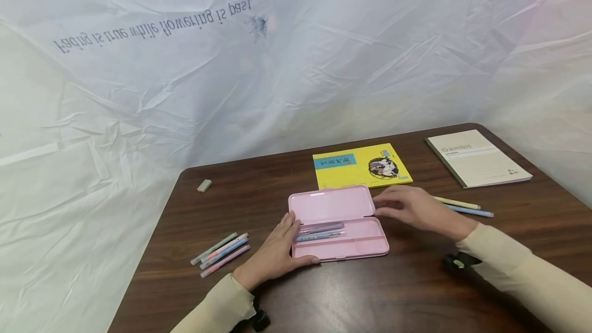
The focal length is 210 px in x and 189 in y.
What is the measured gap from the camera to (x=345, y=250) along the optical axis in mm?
446

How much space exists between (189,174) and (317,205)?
0.48m

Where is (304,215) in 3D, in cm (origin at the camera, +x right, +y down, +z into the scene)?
(2.2, 13.6, 51.7)

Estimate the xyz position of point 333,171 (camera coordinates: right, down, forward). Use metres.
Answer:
(0.111, 0.022, 0.618)

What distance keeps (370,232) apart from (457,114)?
19.40 inches

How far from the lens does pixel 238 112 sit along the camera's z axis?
609 mm

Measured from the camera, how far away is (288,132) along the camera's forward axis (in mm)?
647

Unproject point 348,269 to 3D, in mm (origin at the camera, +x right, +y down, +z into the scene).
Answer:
(106, 233, 429)

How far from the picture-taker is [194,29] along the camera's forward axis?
0.40 meters

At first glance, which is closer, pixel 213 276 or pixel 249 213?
pixel 213 276

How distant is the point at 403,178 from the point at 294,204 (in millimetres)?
291

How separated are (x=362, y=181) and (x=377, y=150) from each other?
0.435 ft

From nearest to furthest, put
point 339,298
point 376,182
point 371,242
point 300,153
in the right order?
point 339,298 < point 371,242 < point 376,182 < point 300,153

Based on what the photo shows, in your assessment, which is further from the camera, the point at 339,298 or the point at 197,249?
the point at 197,249

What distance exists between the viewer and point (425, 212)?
361mm

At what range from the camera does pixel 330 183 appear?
58.5 centimetres

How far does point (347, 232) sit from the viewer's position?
474 mm

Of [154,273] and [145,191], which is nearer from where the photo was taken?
[154,273]

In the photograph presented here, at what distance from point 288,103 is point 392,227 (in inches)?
16.54

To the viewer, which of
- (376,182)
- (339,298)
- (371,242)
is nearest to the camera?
(339,298)

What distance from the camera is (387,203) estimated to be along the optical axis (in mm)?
465

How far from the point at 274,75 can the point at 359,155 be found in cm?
34.1

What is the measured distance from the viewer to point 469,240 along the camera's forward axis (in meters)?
0.32
